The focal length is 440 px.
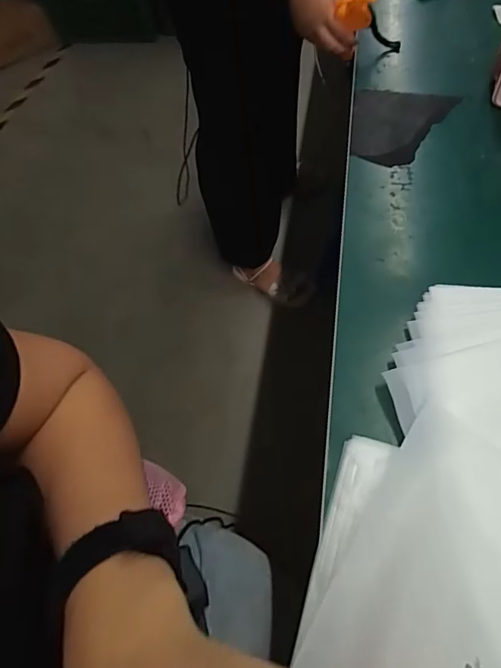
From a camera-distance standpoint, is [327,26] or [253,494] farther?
[253,494]

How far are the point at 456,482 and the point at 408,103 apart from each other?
495 mm

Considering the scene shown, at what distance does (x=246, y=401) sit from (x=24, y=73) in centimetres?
169.6

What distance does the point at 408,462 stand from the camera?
32.5cm

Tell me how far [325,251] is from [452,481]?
3.817 feet

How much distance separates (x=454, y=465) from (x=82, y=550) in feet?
0.771

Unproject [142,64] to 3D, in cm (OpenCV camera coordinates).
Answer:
(-44.9, -115.0, 182.8)

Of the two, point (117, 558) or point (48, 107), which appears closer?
point (117, 558)

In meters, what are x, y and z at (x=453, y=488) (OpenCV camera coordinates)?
(0.144, 0.106, 0.305)

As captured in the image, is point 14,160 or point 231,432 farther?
point 14,160

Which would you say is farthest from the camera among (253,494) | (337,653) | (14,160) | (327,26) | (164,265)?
(14,160)

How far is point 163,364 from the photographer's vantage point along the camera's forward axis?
1190mm

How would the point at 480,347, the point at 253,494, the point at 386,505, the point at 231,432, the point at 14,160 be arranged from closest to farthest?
the point at 386,505, the point at 480,347, the point at 253,494, the point at 231,432, the point at 14,160

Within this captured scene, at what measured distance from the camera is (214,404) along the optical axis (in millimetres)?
1144

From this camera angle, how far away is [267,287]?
126.9 centimetres

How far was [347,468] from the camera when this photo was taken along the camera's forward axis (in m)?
0.341

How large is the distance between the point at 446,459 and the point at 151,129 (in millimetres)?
1729

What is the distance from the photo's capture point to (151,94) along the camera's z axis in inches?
68.56

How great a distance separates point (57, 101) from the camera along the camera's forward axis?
181.3 centimetres

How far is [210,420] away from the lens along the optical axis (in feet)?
3.693

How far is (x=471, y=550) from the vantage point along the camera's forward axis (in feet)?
0.917

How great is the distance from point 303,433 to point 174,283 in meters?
0.618

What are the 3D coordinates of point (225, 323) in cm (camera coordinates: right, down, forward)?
(-5.5, -3.9, 123.0)
